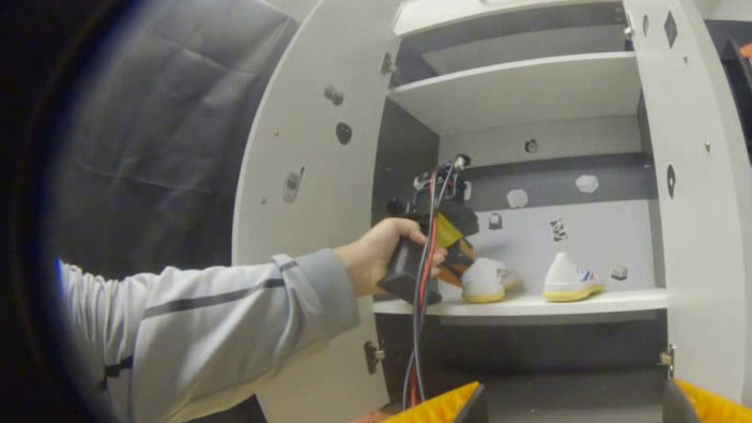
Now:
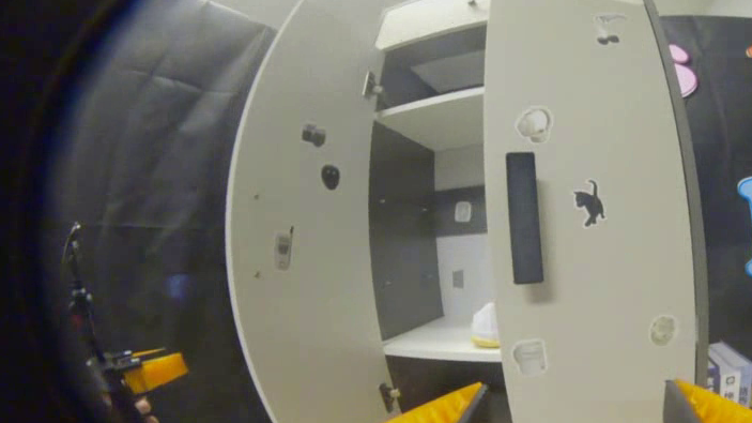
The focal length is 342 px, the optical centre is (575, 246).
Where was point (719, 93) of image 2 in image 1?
hidden
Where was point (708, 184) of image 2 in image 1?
hidden
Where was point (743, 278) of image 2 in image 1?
hidden
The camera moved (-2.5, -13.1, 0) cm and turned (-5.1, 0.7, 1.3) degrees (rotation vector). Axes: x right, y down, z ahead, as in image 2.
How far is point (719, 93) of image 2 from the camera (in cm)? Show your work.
In image 1: hidden, so can't triangulate
Estimated depth ≈ 88.4 cm
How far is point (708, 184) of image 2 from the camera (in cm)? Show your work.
In image 1: hidden, so can't triangulate
Estimated depth ≈ 90.7 cm
